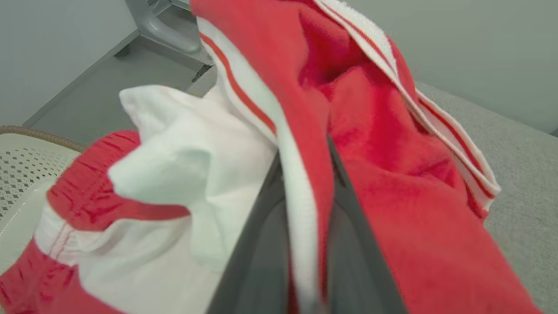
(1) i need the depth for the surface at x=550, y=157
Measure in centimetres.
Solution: Around 26.0 cm
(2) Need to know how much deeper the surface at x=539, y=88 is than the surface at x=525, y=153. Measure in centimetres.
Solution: Around 22.5 cm
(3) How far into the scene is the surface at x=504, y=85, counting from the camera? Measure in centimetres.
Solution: Around 51.2 cm
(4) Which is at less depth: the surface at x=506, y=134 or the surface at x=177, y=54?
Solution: The surface at x=506, y=134
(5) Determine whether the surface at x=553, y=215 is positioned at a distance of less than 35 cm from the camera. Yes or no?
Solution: Yes
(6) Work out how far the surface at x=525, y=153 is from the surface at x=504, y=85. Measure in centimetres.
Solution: Around 34.2 cm
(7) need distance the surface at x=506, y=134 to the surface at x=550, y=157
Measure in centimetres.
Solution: Around 4.2 cm
